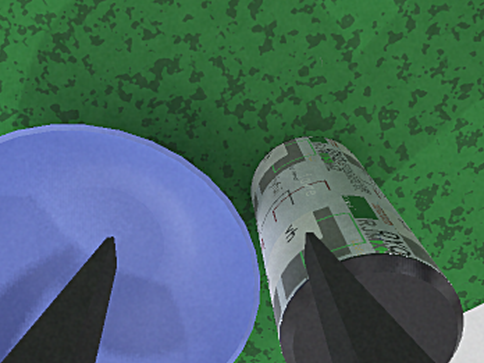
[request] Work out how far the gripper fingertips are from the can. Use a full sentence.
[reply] The distance from the fingertips to the can is 5.4 centimeters.
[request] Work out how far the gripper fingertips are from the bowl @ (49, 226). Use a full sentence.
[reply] The distance from the fingertips to the bowl is 15.5 centimeters.
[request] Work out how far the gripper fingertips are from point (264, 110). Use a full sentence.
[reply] The distance from the fingertips to point (264, 110) is 11.8 centimeters.
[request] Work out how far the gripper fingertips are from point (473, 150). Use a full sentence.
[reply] The distance from the fingertips to point (473, 150) is 19.1 centimeters.
